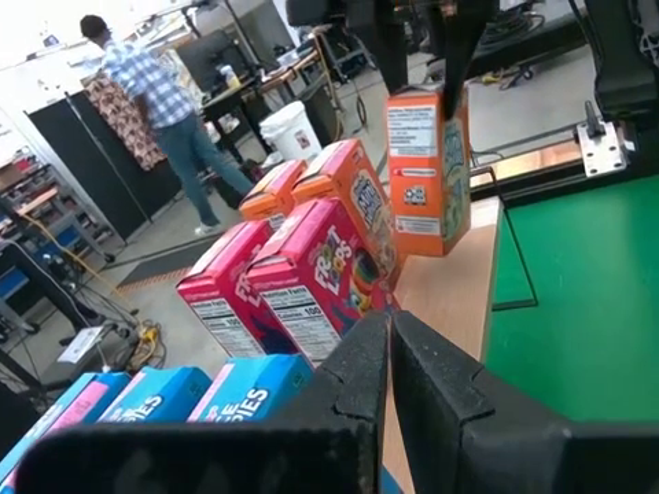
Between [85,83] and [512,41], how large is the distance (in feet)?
16.902

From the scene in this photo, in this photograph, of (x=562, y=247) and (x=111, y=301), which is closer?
(x=562, y=247)

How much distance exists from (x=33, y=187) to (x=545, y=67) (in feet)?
16.635

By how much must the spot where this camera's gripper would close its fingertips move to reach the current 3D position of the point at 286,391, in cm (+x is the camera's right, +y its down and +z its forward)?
(-3.1, 3.5, 6.0)

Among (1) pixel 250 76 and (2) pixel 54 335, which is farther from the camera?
(1) pixel 250 76

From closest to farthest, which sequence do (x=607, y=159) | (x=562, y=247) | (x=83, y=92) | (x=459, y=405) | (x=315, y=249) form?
(x=459, y=405), (x=315, y=249), (x=562, y=247), (x=607, y=159), (x=83, y=92)

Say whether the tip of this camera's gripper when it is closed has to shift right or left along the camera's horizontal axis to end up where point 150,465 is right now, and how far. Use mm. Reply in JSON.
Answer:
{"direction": "left", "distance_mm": 29}

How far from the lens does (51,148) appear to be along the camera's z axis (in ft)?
15.237

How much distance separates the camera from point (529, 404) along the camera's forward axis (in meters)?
0.061

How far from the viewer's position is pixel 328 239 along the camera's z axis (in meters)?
0.281

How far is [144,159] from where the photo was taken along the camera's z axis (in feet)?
17.239

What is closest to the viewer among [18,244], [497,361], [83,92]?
[497,361]

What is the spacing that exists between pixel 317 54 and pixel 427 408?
497.2cm

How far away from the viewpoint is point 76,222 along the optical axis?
4.764 m

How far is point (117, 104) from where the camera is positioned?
508.6cm

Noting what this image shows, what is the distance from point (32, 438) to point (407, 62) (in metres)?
0.328

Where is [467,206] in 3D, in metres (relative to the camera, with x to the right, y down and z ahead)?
(0.115, -0.034, 0.367)

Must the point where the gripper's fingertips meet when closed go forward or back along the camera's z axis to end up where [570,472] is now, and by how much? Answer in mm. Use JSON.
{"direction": "back", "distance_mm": 74}

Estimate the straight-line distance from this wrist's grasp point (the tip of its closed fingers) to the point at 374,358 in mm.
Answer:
32

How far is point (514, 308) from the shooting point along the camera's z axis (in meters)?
0.512

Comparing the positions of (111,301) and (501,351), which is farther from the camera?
(111,301)

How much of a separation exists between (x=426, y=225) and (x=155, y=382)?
21.5 cm

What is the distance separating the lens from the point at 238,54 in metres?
4.496

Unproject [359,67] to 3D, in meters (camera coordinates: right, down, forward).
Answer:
(0.367, -2.208, 5.478)

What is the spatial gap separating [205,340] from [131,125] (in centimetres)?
353.3

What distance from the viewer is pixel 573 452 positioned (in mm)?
34

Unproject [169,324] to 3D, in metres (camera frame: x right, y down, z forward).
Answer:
(-1.082, 0.527, 3.047)
